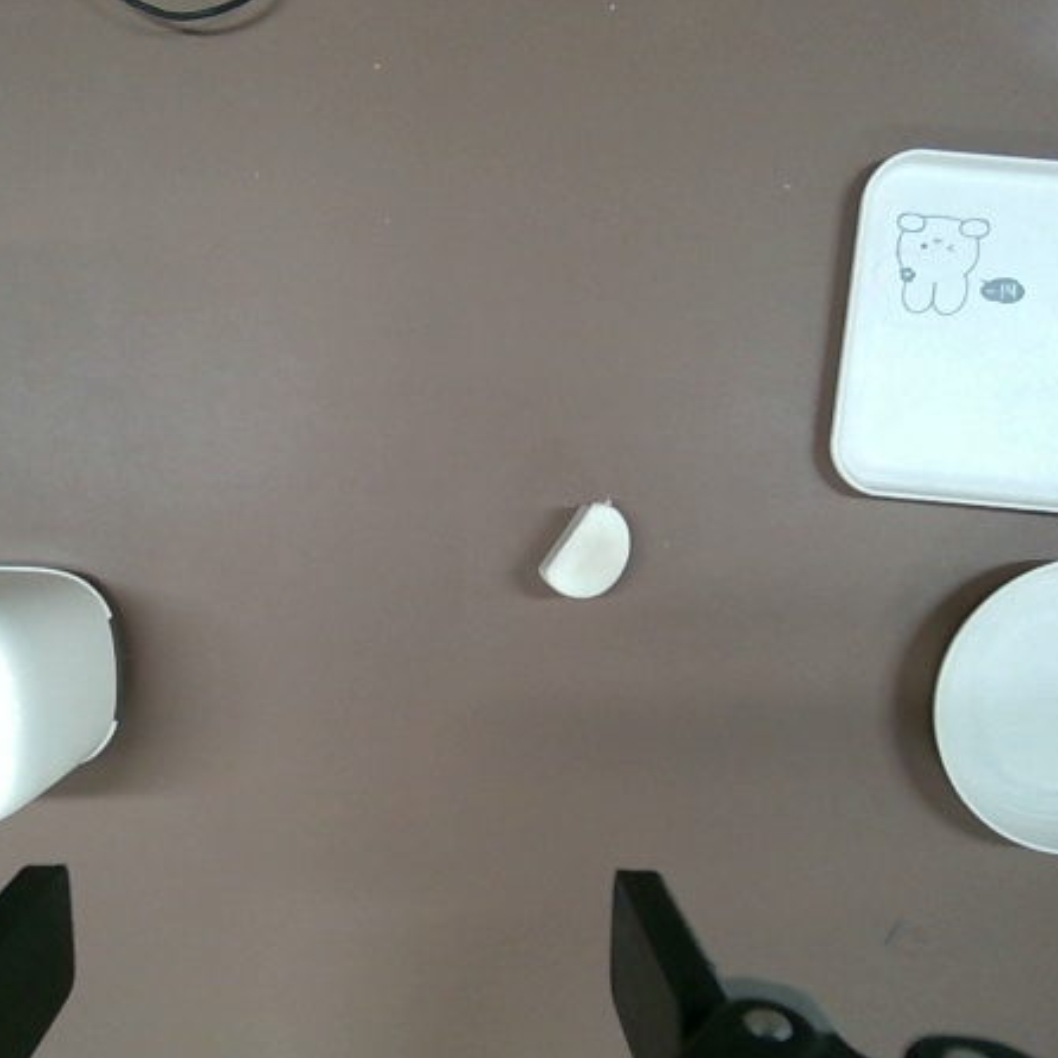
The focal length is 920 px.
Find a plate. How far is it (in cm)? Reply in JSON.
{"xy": [1042, 696], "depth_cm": 61.6}
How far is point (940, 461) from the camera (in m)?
0.602
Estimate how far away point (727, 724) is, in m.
0.621
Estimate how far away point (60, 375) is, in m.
0.606
